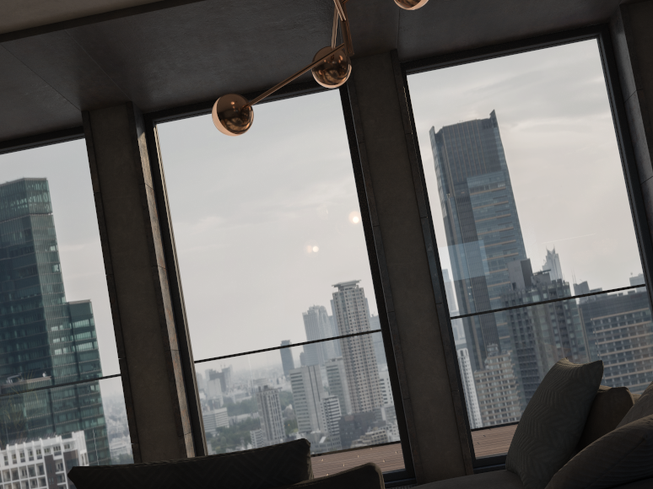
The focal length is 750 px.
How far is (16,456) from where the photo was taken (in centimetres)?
540

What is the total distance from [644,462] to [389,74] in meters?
4.32

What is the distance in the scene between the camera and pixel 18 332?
218 inches

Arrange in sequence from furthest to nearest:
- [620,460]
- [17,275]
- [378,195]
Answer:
1. [17,275]
2. [378,195]
3. [620,460]

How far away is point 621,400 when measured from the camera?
2.33 meters

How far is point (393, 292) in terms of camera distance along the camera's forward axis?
5128mm

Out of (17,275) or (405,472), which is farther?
(17,275)

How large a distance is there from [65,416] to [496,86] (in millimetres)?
3999

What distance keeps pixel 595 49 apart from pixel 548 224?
132cm

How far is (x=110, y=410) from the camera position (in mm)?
5408

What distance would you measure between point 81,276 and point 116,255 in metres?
0.47

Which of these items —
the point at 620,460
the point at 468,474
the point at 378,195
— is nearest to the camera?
the point at 620,460

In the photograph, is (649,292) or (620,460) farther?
(649,292)

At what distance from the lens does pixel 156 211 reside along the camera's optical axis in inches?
217

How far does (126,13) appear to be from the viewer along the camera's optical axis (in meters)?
4.28

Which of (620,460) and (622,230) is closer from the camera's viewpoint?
(620,460)

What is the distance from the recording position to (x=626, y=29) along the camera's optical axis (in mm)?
5264

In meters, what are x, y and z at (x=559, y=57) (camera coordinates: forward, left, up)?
(5.57, -1.69, 1.34)

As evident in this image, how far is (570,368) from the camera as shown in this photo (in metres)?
2.61

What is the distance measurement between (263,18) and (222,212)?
60.4 inches

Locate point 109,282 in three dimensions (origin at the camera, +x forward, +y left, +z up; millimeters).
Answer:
(5246, 1535, -272)

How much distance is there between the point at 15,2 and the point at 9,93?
1.06 metres

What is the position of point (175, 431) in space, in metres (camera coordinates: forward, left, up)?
(5.09, 1.05, -1.30)
